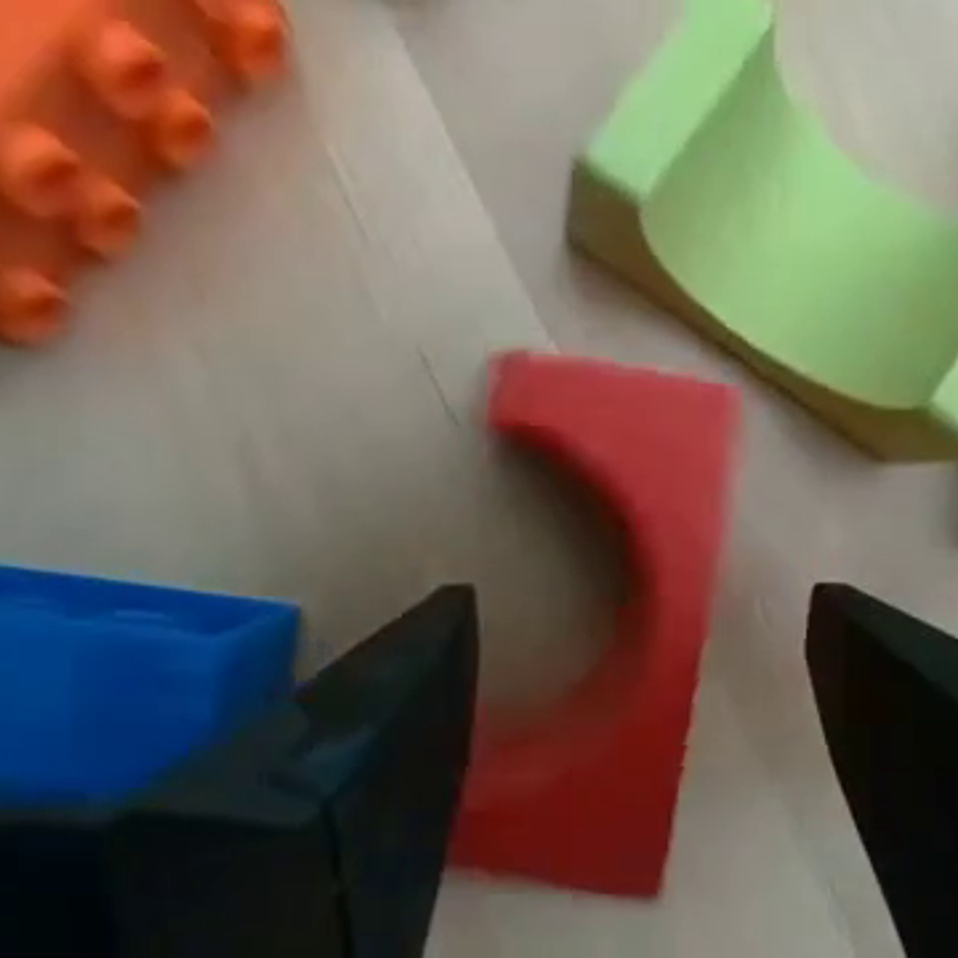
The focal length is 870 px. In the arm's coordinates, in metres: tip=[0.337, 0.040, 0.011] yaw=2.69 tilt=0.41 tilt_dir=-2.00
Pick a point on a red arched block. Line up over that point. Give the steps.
Red arched block: at (568, 802)
Spot straight below the gripper: (659, 628)
Offset right in the picture: about -0.012 m
Offset up in the picture: about -0.019 m
Picture right, in the arm's axes = (cos(yaw), sin(yaw)) = (cos(2.69), sin(2.69)) = (-0.900, 0.436)
Picture up, in the arm's axes = (-sin(yaw), cos(yaw)) = (-0.436, -0.900)
Move = offset right * picture right + offset up * picture up = -0.012 * (-0.900, 0.436) + (-0.019) * (-0.436, -0.900) = (0.019, 0.012) m
Target = tip + move = (0.337, 0.040) + (0.019, 0.012) = (0.356, 0.052) m
Length of the move = sqrt(0.019^2 + 0.012^2) = 0.022 m
Lined up before the move (within 0.02 m)? 0.022 >= 0.02, so no
